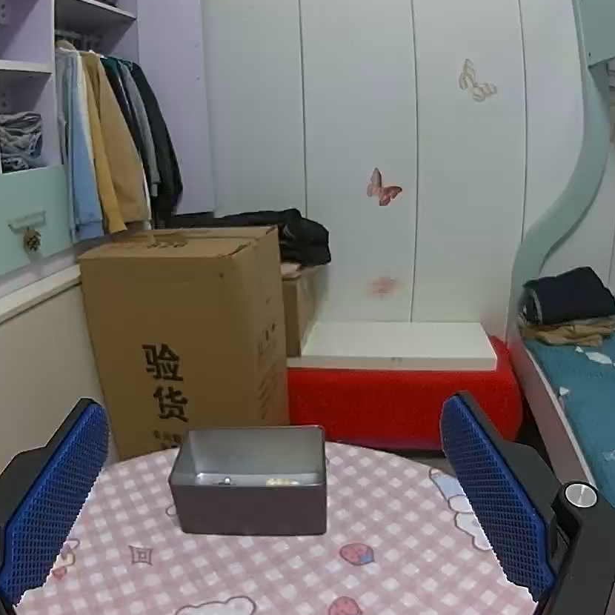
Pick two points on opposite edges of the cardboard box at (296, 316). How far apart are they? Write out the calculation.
Actual size ~ 28.7 cm
Endpoints: (292, 356), (303, 268)
Size in the image = sqrt((303 - 292)**2 + (356 - 268)**2) = 89 px
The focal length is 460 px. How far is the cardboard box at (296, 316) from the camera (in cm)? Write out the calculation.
Distance from the camera = focal length * actual size / size in the image = 460 * 28.7 / 89 = 148.3 cm
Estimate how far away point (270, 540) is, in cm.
39.1
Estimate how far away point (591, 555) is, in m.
0.05
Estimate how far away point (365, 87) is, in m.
1.49
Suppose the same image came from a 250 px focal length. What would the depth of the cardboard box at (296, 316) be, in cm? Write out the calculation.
Distance from the camera = focal length * actual size / size in the image = 250 * 28.7 / 89 = 80.6 cm
